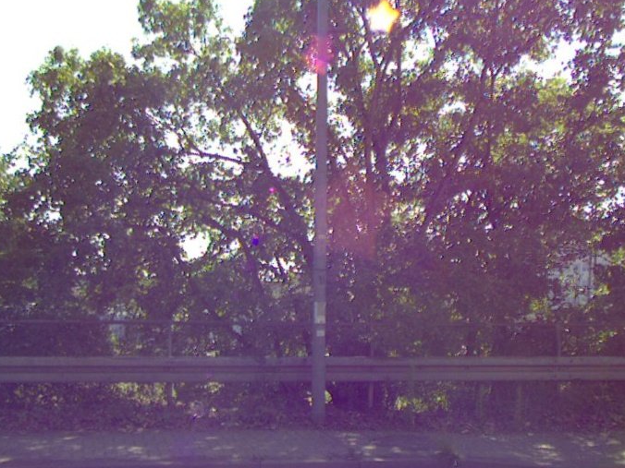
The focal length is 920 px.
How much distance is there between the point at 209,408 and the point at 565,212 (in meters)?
6.68

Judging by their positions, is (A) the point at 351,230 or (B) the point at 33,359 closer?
(B) the point at 33,359

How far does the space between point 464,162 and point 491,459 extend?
6.87m

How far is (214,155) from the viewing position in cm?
1373

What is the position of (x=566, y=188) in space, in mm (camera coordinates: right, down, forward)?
(3799, -631, 14501)

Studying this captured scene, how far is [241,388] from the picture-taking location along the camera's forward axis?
1259 cm

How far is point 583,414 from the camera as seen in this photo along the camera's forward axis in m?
12.0

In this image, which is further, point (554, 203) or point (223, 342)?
point (554, 203)

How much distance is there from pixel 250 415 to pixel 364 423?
138 cm

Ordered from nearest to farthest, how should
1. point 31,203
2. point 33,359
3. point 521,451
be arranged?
1. point 521,451
2. point 33,359
3. point 31,203

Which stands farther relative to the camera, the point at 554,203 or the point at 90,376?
the point at 554,203

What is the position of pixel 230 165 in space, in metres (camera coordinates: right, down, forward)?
(-1.34, -1.06, 15.00)

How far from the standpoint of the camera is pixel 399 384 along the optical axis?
11974 millimetres

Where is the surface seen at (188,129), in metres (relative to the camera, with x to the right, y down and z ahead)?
(-1.83, -1.46, 13.45)

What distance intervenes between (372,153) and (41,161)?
6062 mm

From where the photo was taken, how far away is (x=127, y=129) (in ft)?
43.8

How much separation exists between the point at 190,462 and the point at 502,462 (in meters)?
3.20

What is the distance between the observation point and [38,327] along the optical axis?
1098 cm

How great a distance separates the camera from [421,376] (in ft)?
39.6

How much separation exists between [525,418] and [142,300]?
5.46 m

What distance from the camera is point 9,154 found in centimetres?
1241

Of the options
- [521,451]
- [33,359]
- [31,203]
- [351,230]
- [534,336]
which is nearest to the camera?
[521,451]

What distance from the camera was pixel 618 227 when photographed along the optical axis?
1588 cm
